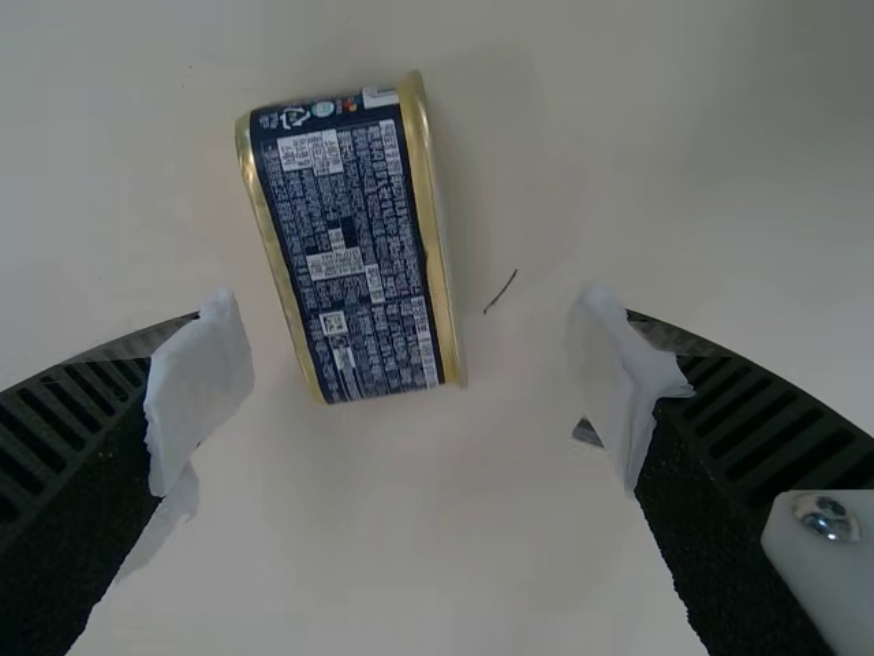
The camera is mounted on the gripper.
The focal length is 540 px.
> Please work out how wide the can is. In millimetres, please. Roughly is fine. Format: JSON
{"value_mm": 50}
